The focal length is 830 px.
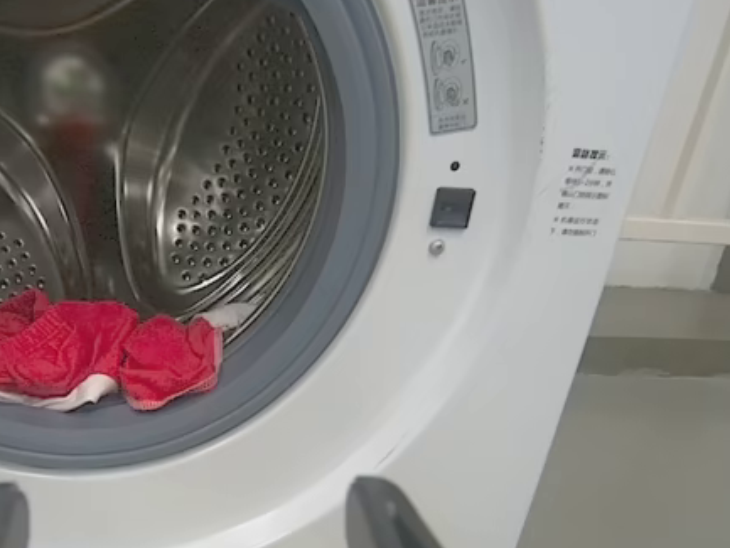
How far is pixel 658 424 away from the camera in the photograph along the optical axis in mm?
1427

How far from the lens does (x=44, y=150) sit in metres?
0.75

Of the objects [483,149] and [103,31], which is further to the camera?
[103,31]

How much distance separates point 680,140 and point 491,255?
4.156ft

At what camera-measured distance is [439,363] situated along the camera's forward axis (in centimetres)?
52.0

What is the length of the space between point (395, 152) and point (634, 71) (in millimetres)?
124

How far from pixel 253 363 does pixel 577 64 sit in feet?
0.75

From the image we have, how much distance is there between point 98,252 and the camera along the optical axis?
0.78 m

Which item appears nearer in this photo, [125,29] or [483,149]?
[483,149]

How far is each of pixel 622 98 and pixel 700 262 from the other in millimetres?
1510

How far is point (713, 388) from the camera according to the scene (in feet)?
5.30

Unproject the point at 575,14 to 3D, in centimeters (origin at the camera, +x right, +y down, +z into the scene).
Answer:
(9.8, -12.2, 45.9)

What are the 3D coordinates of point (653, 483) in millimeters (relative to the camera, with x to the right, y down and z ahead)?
(401, 301, 1234)

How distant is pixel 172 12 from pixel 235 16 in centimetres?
5.3

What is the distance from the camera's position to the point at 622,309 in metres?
1.71

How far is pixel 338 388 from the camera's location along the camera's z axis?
51.0 centimetres

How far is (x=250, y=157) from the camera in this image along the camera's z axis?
79.7 cm

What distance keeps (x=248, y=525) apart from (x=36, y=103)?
445 millimetres

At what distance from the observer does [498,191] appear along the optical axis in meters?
0.50

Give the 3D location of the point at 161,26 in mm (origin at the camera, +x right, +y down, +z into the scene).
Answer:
(-175, -210, 730)
